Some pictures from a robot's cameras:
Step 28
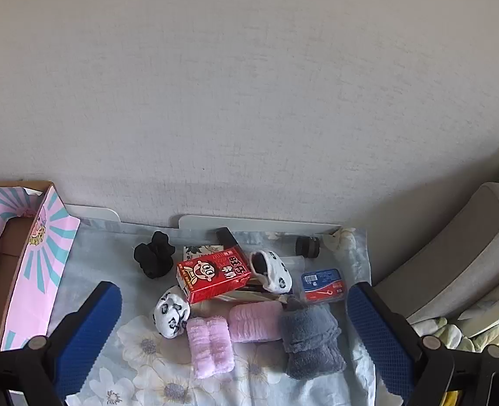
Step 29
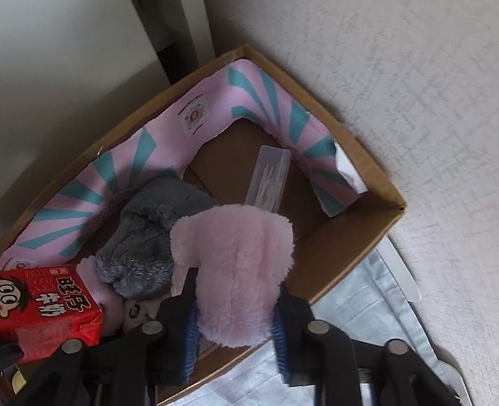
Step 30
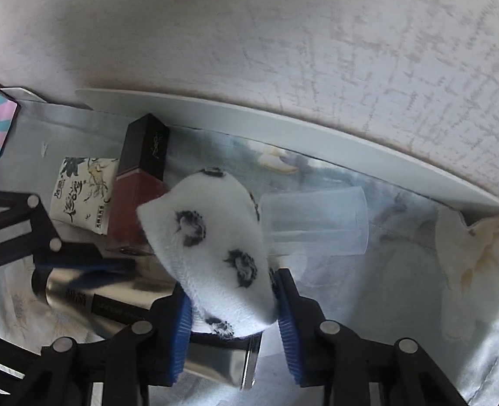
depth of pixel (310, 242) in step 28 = 16.2 inches
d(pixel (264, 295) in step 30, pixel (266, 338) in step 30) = 1.6 inches
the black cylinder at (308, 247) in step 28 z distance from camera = 16.1 inches
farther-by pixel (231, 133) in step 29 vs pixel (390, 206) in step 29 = 3.6 inches
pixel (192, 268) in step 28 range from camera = 12.6 inches
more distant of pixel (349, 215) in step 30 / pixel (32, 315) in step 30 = pixel (32, 315) in step 30
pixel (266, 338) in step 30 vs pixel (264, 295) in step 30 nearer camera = pixel (264, 295) in step 30
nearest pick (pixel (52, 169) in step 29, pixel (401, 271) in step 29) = pixel (52, 169) in step 29
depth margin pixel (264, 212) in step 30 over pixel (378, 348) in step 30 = 2.6 inches
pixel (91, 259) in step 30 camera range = 4.1 inches
